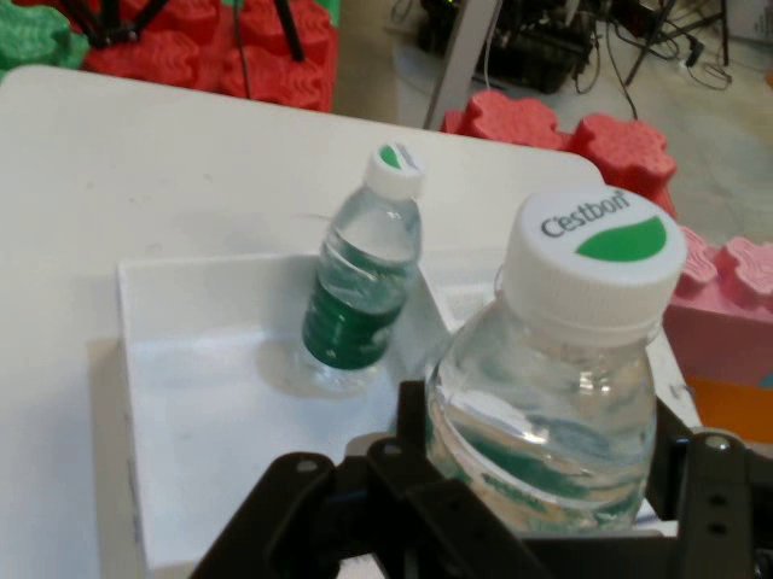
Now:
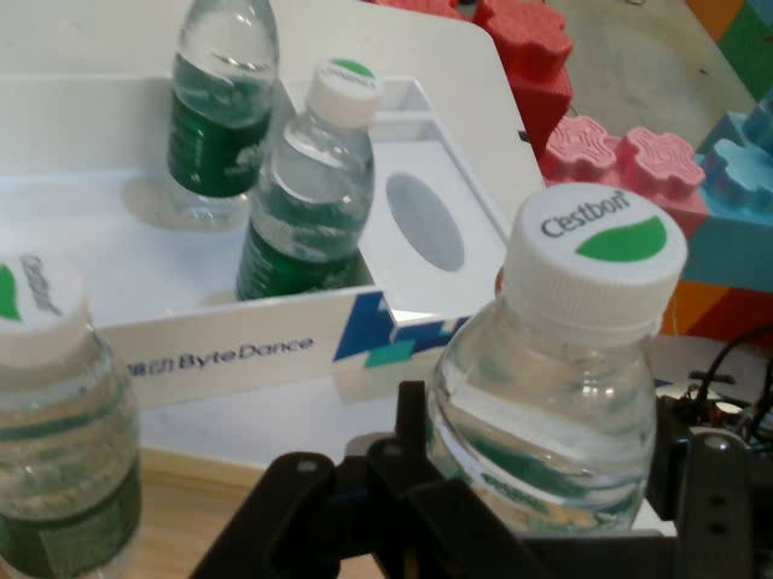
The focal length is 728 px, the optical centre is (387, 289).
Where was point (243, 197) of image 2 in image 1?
[372, 368]
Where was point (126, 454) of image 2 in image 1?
out of view
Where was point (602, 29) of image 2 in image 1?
[685, 116]
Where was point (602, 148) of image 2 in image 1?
[702, 261]
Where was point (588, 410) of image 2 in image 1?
moved
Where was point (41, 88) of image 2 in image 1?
[192, 270]
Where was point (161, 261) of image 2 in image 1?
[293, 432]
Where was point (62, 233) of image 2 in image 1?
[201, 403]
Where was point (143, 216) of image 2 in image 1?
[275, 382]
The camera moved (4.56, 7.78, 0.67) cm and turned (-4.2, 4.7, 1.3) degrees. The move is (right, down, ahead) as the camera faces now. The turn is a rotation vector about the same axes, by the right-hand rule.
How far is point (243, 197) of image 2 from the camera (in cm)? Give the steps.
Same point in image 1: (372, 368)
Lens distortion: small
With the camera's turn undone = (372, 368) rotated by (4.2, -4.7, -1.3) degrees = (313, 316)
Shift in y = 316 - 197 = 119 px
Pixels from centre = 316 - 289 = 27 px
Depth = (focal length * move down - pixels from centre * move ahead) / shift = (728 * 7.78 - 27 * 0.67) / 119 = (5663.84 - 18.09) / 119 = 5645.75 / 119 = 47.4 cm
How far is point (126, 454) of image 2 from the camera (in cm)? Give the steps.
Same point in image 1: out of view, so can't triangulate
Estimated depth ≈ 26.2 cm
